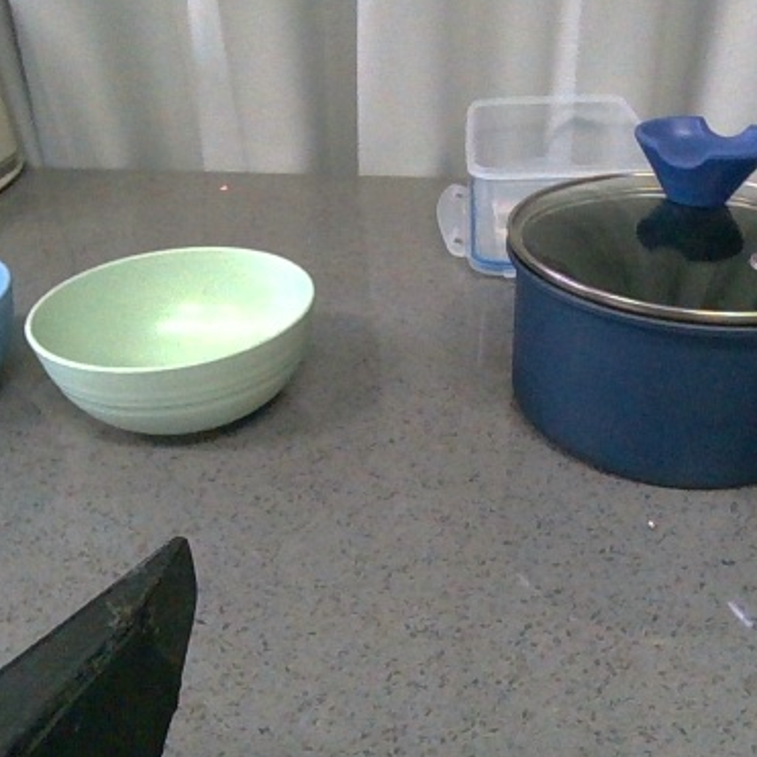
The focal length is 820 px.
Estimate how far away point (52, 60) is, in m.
0.701
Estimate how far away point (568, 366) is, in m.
0.344
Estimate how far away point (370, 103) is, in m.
0.699
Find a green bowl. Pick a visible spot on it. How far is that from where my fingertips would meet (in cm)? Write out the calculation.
Where the fingertips would meet: pixel (511, 562), depth ≈ 10.0 cm
Green bowl: pixel (182, 339), depth ≈ 43.6 cm
Forward = object depth - fingertip depth = 43.6 - 10.0 = 33.6 cm
Right of the fingertips ≈ -15.0 cm
Down from the fingertips ≈ -4.4 cm
Straight-line distance = √(forward² + right² + down²) = √(33.6² + (-15.0)² + (-4.4)²) = 37.1 cm
